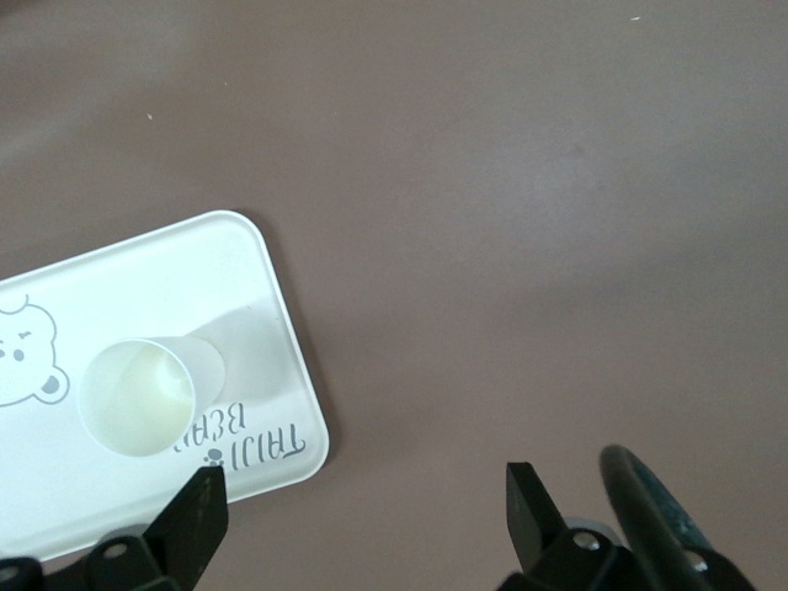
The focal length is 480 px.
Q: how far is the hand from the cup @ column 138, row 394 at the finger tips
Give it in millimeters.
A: It measures 251 mm.
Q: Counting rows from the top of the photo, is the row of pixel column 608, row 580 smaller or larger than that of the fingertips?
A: The row number is larger for pixel column 608, row 580.
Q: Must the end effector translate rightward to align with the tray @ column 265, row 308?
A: Nope.
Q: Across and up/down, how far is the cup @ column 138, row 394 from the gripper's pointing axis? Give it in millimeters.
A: It's 175 mm left and 31 mm down in the gripper's frame.
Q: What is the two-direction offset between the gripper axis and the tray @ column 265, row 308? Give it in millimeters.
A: You'd move 91 mm left and 27 mm up.
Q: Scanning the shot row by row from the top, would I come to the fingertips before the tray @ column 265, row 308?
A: Nope.
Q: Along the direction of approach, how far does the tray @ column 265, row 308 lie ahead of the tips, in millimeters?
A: Still 216 mm.
